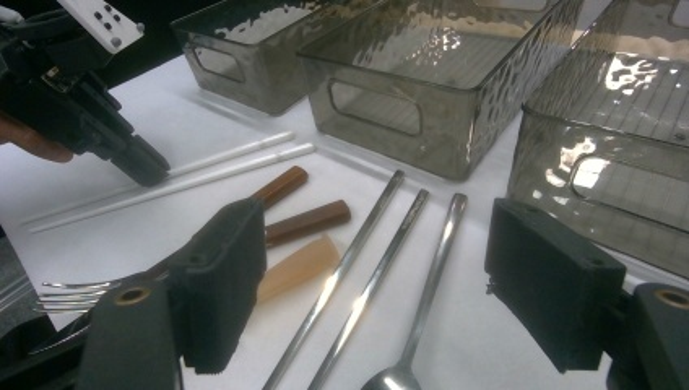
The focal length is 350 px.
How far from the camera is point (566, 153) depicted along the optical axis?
0.606 ft

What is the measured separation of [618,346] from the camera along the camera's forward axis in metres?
0.066

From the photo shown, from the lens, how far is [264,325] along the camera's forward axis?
0.668 feet

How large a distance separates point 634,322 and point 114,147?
322mm

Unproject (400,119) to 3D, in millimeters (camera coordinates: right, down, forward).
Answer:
(42, -57, 265)

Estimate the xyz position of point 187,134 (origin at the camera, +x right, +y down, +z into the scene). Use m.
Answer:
(-0.163, -0.064, 0.368)

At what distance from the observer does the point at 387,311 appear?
20.0 cm

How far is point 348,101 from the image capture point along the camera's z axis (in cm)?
28.1

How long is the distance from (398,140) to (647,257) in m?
0.165

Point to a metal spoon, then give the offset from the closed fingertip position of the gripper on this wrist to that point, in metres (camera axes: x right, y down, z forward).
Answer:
(426, 299), offset (0.037, 0.051, 0.083)

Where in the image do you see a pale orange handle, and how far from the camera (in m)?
[296, 268], 0.218 m

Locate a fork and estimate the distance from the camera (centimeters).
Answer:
(65, 296), 24.0 centimeters

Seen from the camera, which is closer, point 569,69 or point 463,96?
point 463,96

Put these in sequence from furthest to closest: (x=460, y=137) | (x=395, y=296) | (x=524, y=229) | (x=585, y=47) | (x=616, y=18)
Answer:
(x=616, y=18)
(x=585, y=47)
(x=460, y=137)
(x=395, y=296)
(x=524, y=229)

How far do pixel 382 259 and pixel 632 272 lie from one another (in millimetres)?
138

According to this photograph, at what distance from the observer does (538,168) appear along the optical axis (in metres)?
0.201

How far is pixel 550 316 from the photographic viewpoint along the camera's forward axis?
0.077 metres

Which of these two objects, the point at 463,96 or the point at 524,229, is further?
the point at 463,96

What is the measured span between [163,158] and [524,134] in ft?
0.948

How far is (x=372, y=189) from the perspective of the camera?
27.0 centimetres
